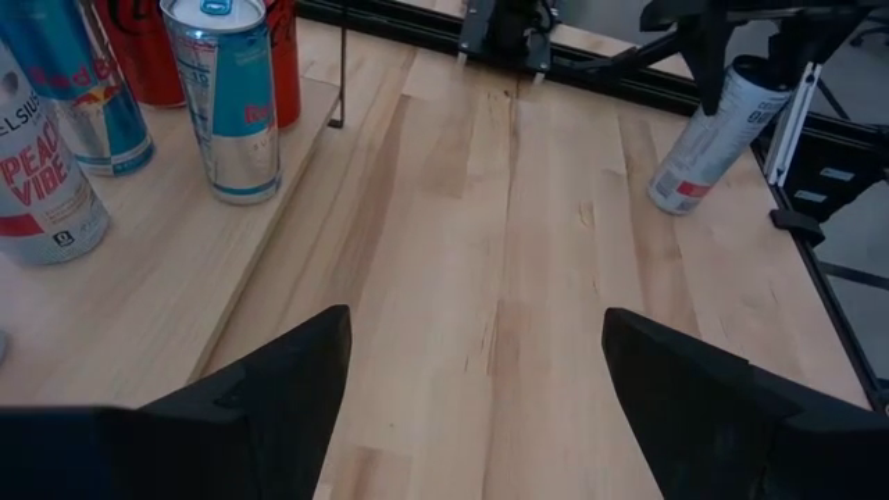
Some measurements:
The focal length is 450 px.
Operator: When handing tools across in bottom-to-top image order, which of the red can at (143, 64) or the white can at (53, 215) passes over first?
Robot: the white can
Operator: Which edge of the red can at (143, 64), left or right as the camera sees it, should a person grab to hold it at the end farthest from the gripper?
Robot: left
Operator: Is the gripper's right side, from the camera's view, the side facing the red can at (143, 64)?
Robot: no
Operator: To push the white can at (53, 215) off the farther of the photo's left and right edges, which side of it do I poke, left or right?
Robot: left
